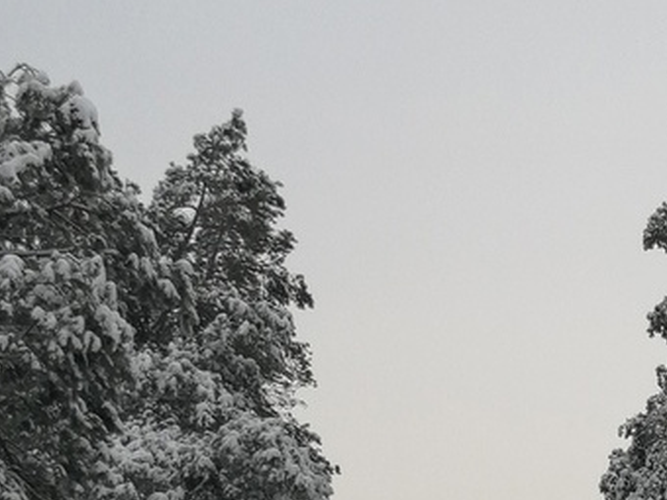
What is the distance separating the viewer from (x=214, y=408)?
2574 centimetres

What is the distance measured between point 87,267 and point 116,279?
6.78 feet

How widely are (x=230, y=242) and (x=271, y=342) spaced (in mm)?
2573

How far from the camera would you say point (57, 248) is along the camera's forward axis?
18.2 meters

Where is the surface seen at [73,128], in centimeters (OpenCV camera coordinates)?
(-318, -151, 1849)

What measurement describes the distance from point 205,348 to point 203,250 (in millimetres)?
2824

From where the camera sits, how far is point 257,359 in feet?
92.1

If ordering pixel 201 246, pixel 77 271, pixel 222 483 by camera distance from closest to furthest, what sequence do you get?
pixel 77 271
pixel 222 483
pixel 201 246

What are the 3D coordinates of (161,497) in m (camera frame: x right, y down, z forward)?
(-2.77, 4.04, 24.23)

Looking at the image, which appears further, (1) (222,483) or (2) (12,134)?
(1) (222,483)

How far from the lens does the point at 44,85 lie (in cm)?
1861

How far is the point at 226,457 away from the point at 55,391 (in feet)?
24.6

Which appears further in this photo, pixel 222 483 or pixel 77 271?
pixel 222 483

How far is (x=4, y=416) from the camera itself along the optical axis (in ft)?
61.4

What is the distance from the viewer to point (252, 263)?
29618 mm

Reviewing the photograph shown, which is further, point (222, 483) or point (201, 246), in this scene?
point (201, 246)

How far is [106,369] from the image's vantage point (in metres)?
17.7

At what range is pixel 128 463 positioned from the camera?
77.5 ft

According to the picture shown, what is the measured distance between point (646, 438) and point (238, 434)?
31.1ft

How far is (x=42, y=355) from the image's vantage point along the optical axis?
56.5ft

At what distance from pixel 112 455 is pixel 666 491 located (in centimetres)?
975

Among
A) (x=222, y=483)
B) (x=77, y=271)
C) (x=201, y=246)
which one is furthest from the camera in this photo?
(x=201, y=246)

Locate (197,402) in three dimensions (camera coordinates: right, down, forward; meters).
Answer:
(-2.37, 2.70, 26.06)
